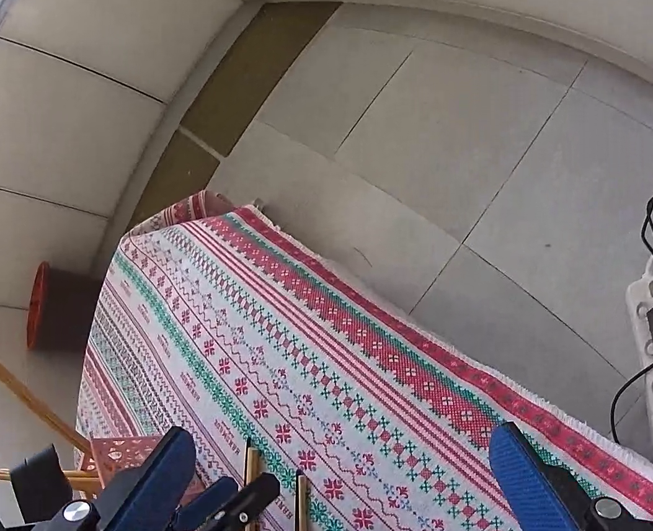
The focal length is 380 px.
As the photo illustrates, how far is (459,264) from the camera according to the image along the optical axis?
0.48m

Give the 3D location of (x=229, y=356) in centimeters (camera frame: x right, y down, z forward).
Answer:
(-8.4, 7.6, 31.2)

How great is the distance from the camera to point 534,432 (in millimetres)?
172

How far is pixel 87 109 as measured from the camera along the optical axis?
872mm

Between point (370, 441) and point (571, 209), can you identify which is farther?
point (571, 209)

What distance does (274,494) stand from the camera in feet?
0.67

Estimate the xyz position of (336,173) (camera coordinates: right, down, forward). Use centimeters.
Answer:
(1.6, -16.0, 64.9)

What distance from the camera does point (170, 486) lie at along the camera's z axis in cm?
8.2

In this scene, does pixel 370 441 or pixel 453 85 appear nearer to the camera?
pixel 370 441

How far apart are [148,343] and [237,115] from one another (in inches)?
27.03

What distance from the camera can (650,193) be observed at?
33.7cm

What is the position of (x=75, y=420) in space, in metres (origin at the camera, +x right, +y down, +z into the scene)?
(-0.695, 0.387, 0.814)

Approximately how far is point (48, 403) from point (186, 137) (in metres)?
0.86

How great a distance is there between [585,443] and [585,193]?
352 mm

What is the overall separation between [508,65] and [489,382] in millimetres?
519

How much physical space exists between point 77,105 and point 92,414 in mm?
848

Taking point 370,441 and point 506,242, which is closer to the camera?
point 370,441

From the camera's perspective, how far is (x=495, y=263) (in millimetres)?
449

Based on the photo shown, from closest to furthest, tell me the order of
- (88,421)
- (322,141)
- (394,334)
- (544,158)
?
1. (394,334)
2. (544,158)
3. (88,421)
4. (322,141)

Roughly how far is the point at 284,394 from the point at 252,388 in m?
0.04

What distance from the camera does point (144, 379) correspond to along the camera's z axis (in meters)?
0.41

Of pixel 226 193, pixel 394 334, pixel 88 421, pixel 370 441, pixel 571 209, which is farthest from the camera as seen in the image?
pixel 226 193

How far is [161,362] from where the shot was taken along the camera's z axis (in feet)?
1.26
